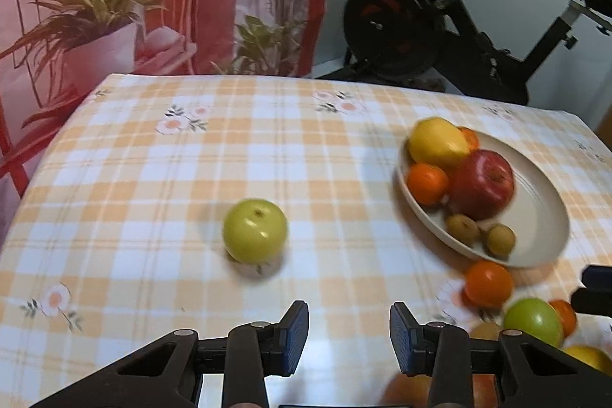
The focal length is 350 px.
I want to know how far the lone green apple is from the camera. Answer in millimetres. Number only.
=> 226
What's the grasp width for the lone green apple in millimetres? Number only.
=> 46
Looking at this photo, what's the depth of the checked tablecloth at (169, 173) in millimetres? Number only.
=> 295
